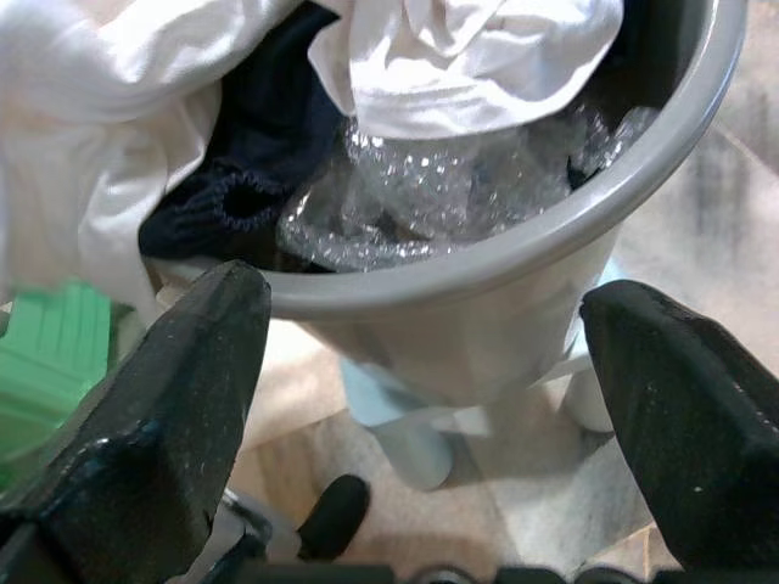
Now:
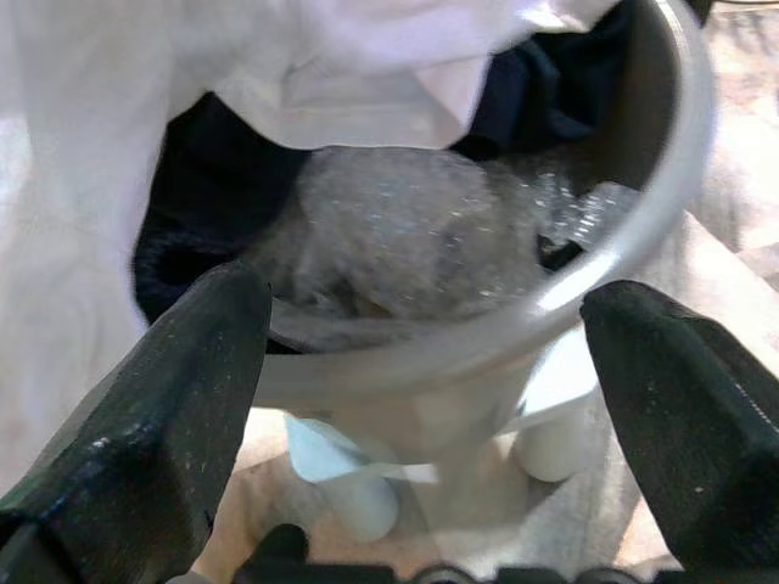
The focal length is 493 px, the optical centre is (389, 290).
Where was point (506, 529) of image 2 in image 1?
[559, 477]
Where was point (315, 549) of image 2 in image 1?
[377, 498]
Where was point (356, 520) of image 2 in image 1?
[412, 468]
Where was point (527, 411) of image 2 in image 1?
[575, 354]
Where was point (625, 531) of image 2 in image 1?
hidden
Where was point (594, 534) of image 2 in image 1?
hidden
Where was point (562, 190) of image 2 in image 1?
[590, 121]
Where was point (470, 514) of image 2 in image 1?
[523, 463]
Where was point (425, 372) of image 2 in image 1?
[457, 283]
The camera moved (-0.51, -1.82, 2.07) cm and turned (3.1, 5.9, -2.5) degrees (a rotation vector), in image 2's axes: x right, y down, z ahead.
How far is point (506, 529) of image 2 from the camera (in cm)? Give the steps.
In image 1: (559, 477)
Lens distortion: small
Without the rotation = (559, 477) rotated by (-3.1, -5.9, 2.5) degrees = (498, 508)
Disparity in y = 508 − 529 = -21 px
Pixels from centre = 508 − 290 = 218 px
Depth = (focal length × move down − pixels from centre × move ahead) ÷ disparity = (493 × (-1.82) − 218 × 2.07) ÷ (-21) = (-897.26 − 451.26) ÷ (-21) = -1348.52 ÷ (-21) = 64.2 cm
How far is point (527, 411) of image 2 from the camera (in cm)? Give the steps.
In image 1: (575, 354)
Lens distortion: small
Without the rotation = (575, 354) rotated by (-3.1, -5.9, 2.5) degrees = (517, 386)
Disparity in y = 386 − 411 = -25 px
Pixels from centre = 386 − 290 = 96 px
Depth = (focal length × move down − pixels from centre × move ahead) ÷ disparity = (493 × (-1.82) − 96 × 2.07) ÷ (-25) = (-897.26 − 198.72) ÷ (-25) = -1095.98 ÷ (-25) = 43.8 cm
